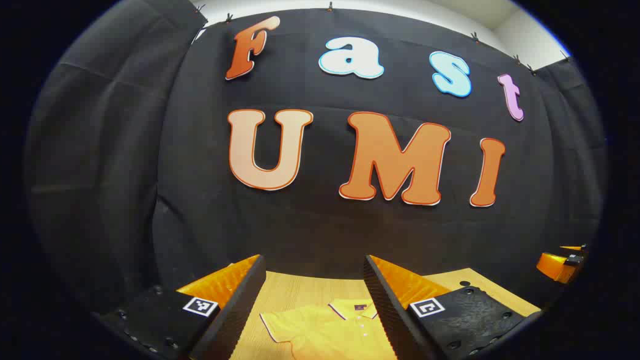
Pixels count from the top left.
Input: Let me know the depth of the spot at pixel x=282, y=287. (in meters) Answer in a sentence.
Output: The spot at pixel x=282, y=287 is at a depth of 0.597 m.
Input: Find the table and give the pixel. (Use absent if it's out of view.)
Output: x=303, y=292
